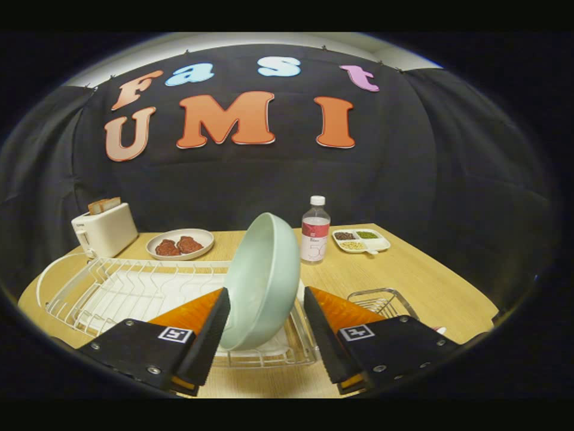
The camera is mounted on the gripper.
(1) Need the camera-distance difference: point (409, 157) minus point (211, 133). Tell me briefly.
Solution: From the viewpoint, point (409, 157) is farther than point (211, 133) by approximately 0.107 metres.
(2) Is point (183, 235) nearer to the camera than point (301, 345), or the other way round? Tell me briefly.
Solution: Looking at point (301, 345) and point (183, 235), the camera sits closer to point (301, 345).
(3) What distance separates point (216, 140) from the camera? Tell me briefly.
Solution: The depth of point (216, 140) is 0.605 metres.
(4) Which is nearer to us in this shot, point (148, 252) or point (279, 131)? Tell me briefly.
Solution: Measured from the camera, the closer of point (148, 252) and point (279, 131) is point (148, 252).
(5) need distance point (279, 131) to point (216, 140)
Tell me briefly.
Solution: From point (279, 131) to point (216, 140) it is 0.221 metres.
